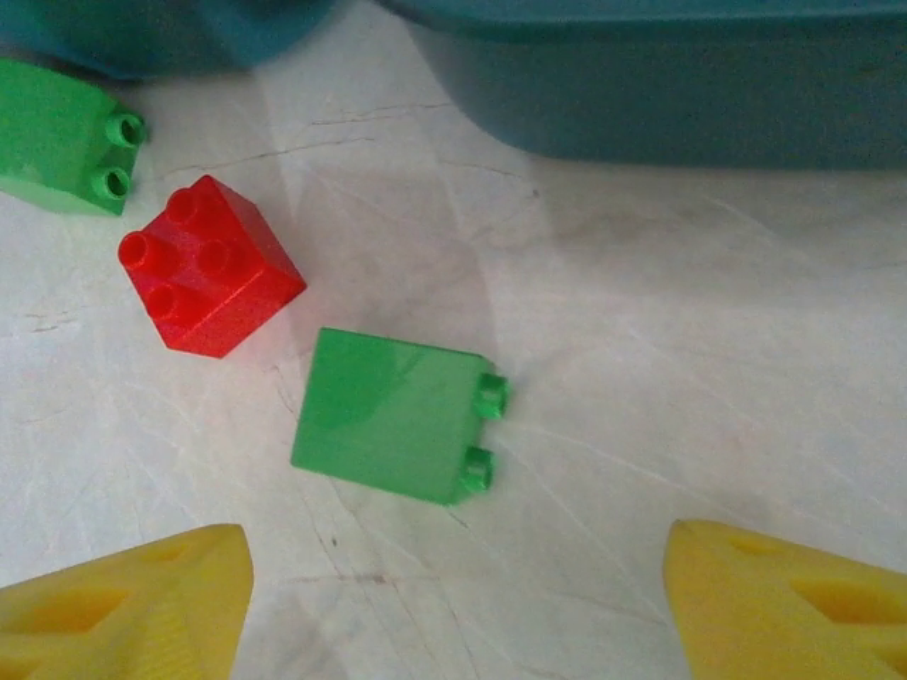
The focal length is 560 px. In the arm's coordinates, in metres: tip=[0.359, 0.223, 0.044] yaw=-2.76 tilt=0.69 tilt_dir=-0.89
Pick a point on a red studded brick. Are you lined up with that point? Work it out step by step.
Red studded brick: at (210, 284)
Where the gripper would land if lowered straight down: (489, 527)
Offset right in the picture: about -0.060 m
Offset up in the picture: about 0.055 m
Picture right, in the arm's axes = (cos(yaw), sin(yaw)) = (cos(-2.76), sin(-2.76)) = (-0.928, -0.372)
Picture up, in the arm's axes = (-sin(yaw), cos(yaw)) = (0.372, -0.928)
Move = offset right * picture right + offset up * picture up = -0.060 * (-0.928, -0.372) + 0.055 * (0.372, -0.928) = (0.076, -0.029) m
Goal = tip + move = (0.359, 0.223) + (0.076, -0.029) = (0.435, 0.194) m
Length of the move = sqrt(0.076^2 + (-0.029)^2) = 0.081 m
Lined up (within 0.02 m)? 0.081 >= 0.02, so no
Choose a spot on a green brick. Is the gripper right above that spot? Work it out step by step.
Green brick: at (390, 410)
Where the gripper would land if lowered straight down: (489, 527)
Offset right in the picture: about -0.017 m
Offset up in the picture: about 0.025 m
Picture right, in the arm's axes = (cos(yaw), sin(yaw)) = (cos(-2.76), sin(-2.76)) = (-0.928, -0.372)
Picture up, in the arm's axes = (-sin(yaw), cos(yaw)) = (0.372, -0.928)
Move = offset right * picture right + offset up * picture up = -0.017 * (-0.928, -0.372) + 0.025 * (0.372, -0.928) = (0.025, -0.017) m
Goal = tip + move = (0.359, 0.223) + (0.025, -0.017) = (0.384, 0.206) m
Length of the move = sqrt(0.025^2 + (-0.017)^2) = 0.030 m
Lined up (within 0.02 m)? 0.030 >= 0.02, so no
